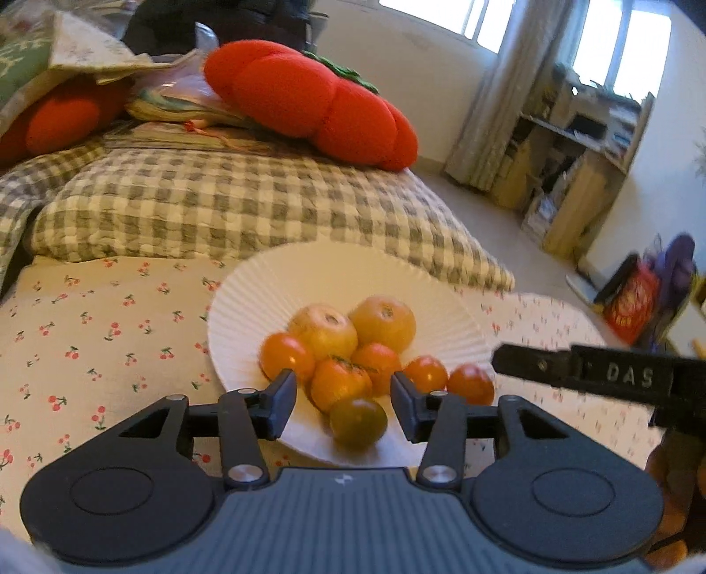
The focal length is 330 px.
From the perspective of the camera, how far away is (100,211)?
0.25 meters

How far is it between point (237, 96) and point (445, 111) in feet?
7.09

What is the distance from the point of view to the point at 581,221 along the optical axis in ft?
5.19

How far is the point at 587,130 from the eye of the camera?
156.6 centimetres

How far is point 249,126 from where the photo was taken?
0.45 meters

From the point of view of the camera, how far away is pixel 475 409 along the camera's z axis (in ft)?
0.30

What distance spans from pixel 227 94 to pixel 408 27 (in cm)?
204.5

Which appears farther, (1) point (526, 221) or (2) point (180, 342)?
(1) point (526, 221)

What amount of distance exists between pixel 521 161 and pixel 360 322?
2323mm

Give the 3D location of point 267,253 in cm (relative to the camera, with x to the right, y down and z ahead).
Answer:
(-6.3, -4.2, 27.1)

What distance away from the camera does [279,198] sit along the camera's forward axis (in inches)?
12.74

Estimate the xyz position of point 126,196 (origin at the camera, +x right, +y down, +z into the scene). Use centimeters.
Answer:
(-21.5, -10.6, 26.4)

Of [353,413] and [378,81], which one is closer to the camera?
[353,413]

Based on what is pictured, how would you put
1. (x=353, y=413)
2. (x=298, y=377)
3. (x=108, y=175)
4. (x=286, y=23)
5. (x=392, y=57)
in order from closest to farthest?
(x=353, y=413), (x=298, y=377), (x=108, y=175), (x=286, y=23), (x=392, y=57)

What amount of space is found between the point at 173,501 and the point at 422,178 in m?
2.29

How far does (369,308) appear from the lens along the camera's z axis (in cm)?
24.8

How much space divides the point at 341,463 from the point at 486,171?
2380 mm

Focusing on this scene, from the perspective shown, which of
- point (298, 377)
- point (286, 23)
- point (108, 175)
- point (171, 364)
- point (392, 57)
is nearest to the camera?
point (298, 377)

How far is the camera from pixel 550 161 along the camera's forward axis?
184.5 cm

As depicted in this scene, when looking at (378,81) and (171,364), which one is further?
(378,81)

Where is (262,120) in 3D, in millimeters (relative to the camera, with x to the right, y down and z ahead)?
(-100, -230, 361)

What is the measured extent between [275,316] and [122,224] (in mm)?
188

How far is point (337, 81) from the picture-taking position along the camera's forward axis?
0.37m
